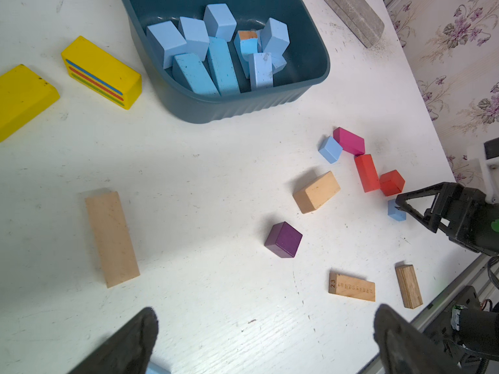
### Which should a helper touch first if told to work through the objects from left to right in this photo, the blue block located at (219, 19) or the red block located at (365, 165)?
the blue block

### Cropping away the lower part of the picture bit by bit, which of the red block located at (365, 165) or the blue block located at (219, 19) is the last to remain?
the blue block

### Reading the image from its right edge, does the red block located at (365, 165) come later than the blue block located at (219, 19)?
no

